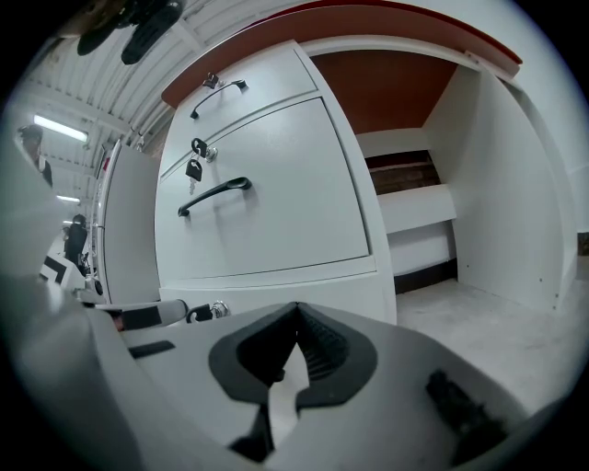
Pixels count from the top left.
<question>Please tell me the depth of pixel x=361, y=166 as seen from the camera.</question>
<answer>The depth is 104 millimeters.</answer>
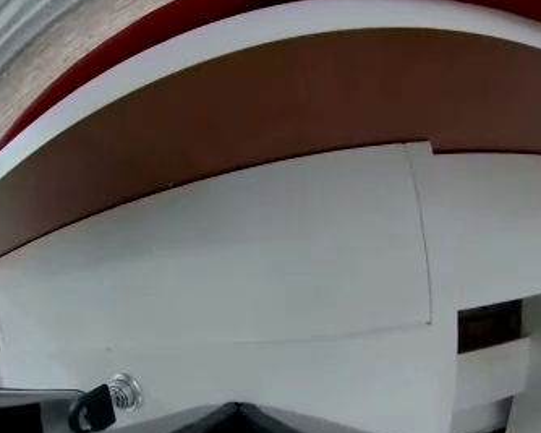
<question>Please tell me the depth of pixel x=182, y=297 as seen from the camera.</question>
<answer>The depth is 102 millimeters.</answer>
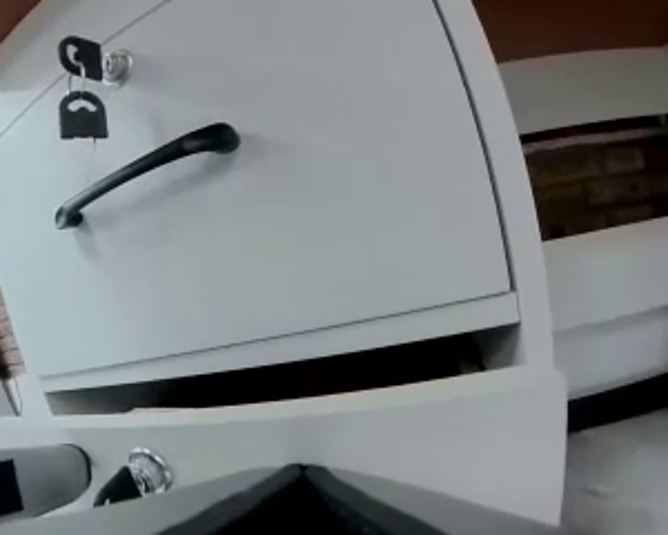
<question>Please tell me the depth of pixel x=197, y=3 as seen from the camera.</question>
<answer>The depth is 132 millimeters.</answer>
